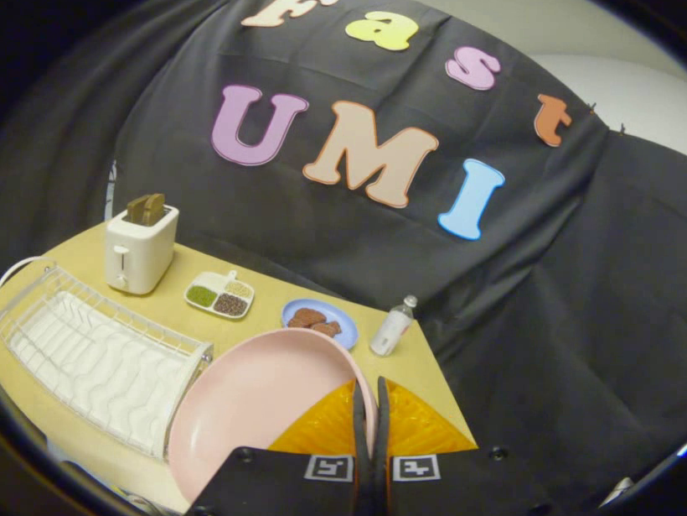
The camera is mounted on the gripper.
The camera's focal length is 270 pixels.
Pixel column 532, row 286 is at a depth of 36.0 in.
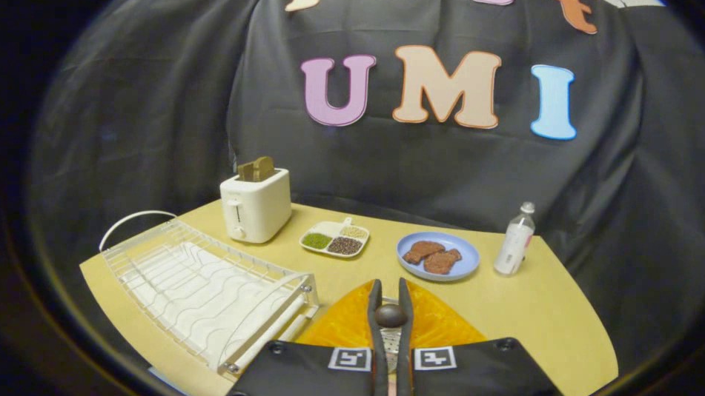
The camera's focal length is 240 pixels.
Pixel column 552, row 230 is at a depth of 26.6 in.
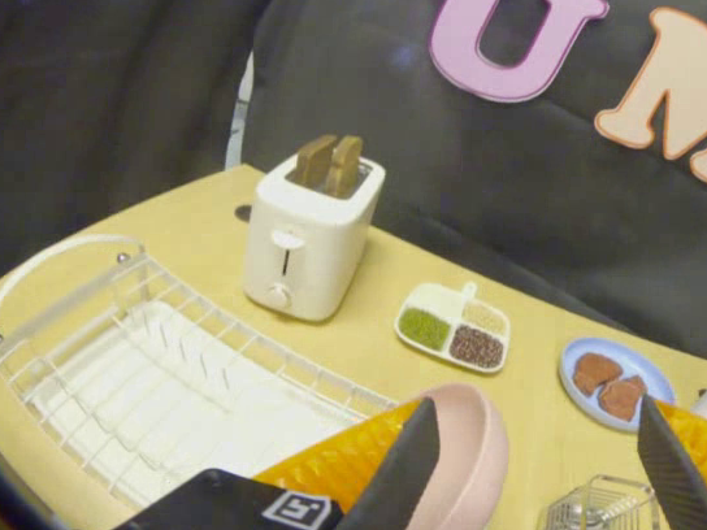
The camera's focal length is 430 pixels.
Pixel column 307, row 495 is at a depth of 3.4 in.
